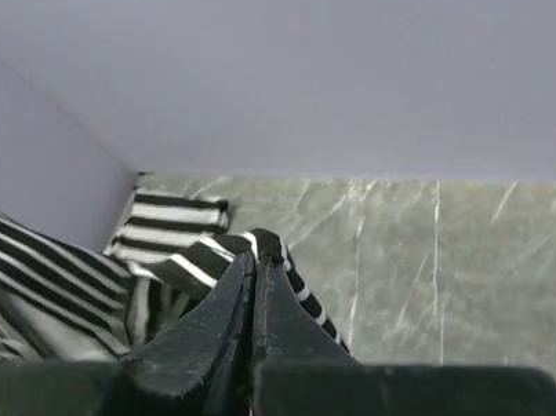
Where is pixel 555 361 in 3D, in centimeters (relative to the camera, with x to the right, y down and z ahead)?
(27.4, 15.2, 53.4)

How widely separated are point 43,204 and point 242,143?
1.156 feet

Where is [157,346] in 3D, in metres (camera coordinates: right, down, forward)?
(-0.019, 0.022, 0.085)

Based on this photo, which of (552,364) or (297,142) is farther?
(297,142)

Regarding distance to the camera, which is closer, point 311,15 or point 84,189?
point 311,15

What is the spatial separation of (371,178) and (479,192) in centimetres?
14.7

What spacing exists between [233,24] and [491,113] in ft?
0.935

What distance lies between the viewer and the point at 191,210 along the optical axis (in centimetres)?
84.2

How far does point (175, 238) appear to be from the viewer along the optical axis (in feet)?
2.730

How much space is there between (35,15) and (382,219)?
512 millimetres

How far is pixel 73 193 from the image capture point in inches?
36.42

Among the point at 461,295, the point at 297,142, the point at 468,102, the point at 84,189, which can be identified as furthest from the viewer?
the point at 84,189

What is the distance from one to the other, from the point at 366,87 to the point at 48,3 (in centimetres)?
39.1

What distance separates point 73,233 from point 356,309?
0.525m

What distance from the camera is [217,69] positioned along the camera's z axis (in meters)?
0.648

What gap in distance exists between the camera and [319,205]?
2.512ft

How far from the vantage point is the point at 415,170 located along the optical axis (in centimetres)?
70.1

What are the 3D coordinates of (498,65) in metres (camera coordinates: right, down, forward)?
(0.204, -0.132, 0.497)

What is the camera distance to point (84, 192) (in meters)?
0.944

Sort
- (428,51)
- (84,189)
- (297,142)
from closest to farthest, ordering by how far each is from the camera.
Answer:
(428,51) → (297,142) → (84,189)

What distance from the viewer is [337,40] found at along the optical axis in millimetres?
538

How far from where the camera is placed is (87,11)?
2.064 feet

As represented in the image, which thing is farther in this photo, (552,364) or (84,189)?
(84,189)
